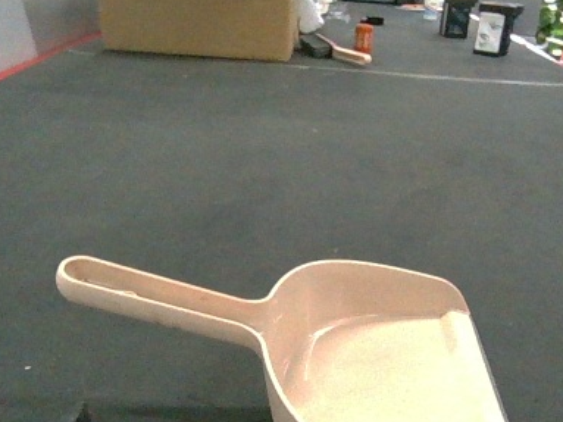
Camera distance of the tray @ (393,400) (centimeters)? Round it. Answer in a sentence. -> Looking through the camera, the tray @ (393,400) is about 39 centimeters away.
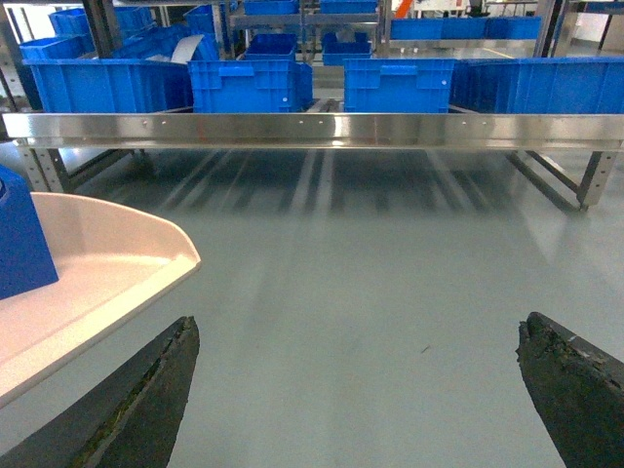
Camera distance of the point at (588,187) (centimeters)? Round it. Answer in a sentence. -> Looking through the camera, the point at (588,187) is about 137 centimeters away.
